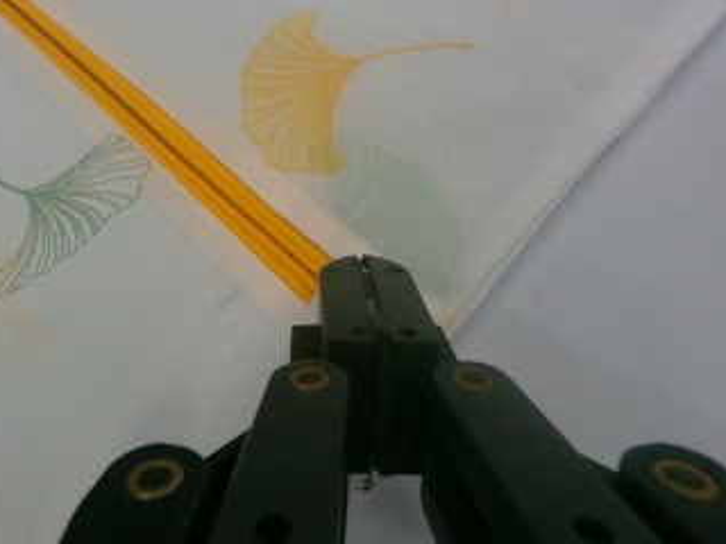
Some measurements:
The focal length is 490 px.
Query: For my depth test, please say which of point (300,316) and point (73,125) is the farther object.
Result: Point (73,125)
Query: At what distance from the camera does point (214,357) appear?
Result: 10.0 cm
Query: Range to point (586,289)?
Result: 11.0 cm
